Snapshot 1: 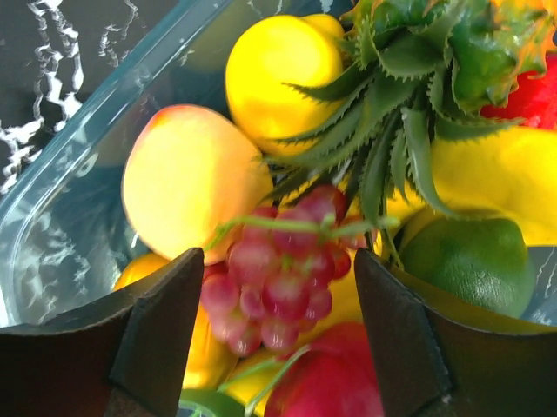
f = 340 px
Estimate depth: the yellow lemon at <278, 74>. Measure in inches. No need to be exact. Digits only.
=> 6
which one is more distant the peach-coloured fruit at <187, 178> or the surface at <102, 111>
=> surface at <102, 111>
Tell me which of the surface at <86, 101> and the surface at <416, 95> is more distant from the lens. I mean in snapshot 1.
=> surface at <86, 101>
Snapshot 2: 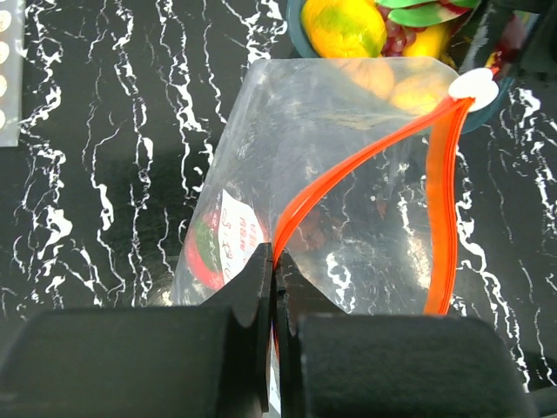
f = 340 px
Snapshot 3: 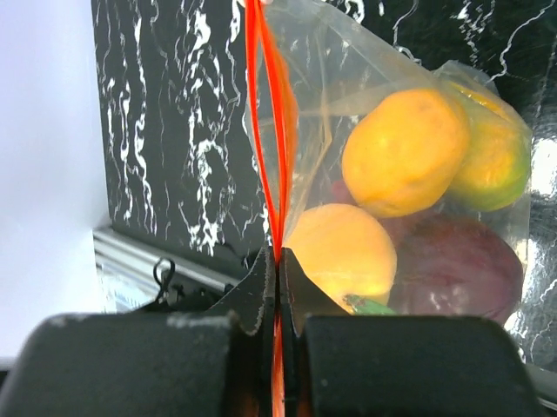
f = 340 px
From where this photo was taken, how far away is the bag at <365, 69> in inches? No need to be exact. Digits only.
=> 13
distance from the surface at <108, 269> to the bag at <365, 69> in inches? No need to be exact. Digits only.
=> 23
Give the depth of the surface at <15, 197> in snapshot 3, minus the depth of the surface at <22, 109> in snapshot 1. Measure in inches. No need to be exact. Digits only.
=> 12
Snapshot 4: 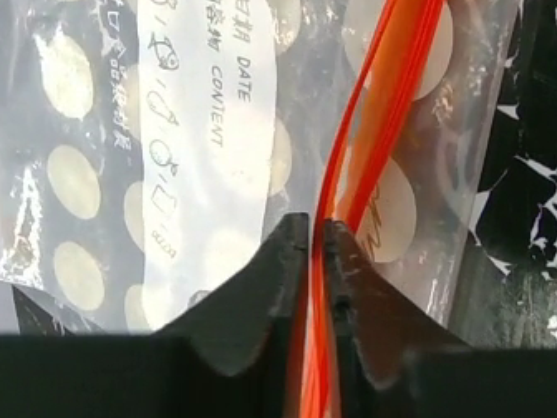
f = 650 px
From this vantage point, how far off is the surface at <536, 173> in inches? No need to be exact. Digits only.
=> 5
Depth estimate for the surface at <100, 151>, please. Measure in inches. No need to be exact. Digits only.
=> 9
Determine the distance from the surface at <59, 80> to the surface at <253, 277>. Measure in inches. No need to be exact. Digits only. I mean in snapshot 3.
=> 24
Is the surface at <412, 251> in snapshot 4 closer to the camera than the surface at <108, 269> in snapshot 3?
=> Yep
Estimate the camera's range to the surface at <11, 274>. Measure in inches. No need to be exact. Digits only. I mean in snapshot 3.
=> 21
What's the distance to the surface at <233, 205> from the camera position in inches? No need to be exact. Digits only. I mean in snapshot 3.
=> 17
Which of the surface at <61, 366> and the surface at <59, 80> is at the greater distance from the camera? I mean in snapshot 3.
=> surface at <59, 80>
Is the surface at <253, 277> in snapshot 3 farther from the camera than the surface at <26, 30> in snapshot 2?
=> Nope
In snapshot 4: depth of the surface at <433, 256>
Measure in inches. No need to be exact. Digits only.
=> 6
